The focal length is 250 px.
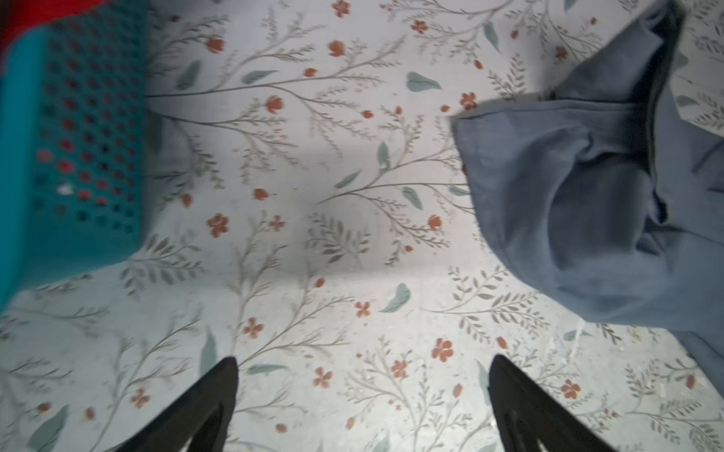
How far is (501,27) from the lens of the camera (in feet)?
0.796

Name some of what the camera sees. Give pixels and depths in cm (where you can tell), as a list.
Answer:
- blue-grey shirt (587, 196): 18.7 cm
- turquoise basket (59, 156)

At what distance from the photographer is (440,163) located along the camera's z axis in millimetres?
219

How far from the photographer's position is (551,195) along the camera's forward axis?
19.3cm

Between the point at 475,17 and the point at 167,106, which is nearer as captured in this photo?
the point at 167,106

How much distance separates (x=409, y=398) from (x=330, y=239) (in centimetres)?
12.6

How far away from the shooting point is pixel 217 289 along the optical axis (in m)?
0.192

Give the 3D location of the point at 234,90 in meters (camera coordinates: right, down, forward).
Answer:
(-0.109, -0.109, 0.217)

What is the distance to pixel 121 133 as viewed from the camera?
175 mm

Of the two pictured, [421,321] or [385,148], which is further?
[385,148]

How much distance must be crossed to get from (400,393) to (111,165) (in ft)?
0.807

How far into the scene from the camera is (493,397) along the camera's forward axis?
92 mm

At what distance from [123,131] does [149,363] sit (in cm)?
15.5

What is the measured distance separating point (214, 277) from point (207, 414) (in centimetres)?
13.5

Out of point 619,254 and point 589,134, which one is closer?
point 619,254

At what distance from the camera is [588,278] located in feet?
0.577

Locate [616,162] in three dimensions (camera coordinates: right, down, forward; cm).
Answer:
(20.0, -4.7, 19.9)

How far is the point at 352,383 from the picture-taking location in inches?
7.40
